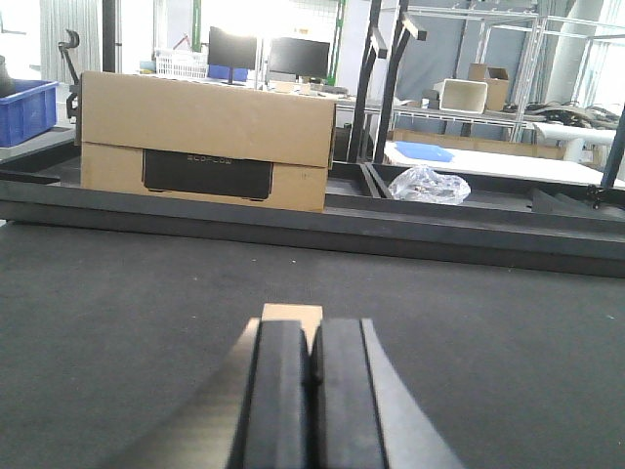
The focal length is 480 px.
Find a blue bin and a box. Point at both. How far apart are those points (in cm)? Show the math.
Blue bin: pixel (26, 111), depth ≈ 161.5 cm
Box: pixel (161, 137), depth ≈ 90.9 cm
Difference across the image ≈ 69.3 cm
Depth difference = 161.5 - 90.9 = 70.6 cm
Distance = sqrt(difference across the image^2 + depth difference^2) = sqrt(69.3^2 + 70.6^2) = 98.9 cm
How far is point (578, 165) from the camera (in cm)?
256.9
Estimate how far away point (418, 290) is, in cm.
84.7
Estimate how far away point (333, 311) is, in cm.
74.2
